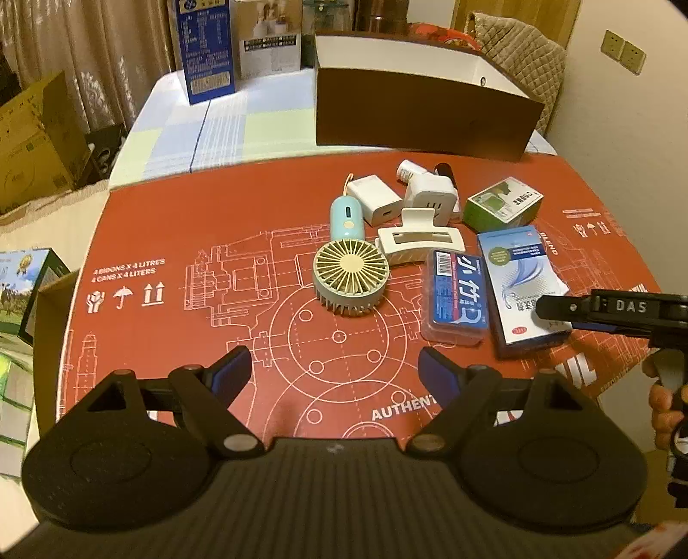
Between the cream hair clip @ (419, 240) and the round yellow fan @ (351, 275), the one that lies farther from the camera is the cream hair clip.
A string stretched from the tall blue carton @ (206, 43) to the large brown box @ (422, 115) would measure 38.2 centimeters.
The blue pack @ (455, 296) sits 25.7 centimeters from the camera.
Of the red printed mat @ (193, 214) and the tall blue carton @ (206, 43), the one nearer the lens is the red printed mat.
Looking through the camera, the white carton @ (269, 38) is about 50.6 centimeters away.
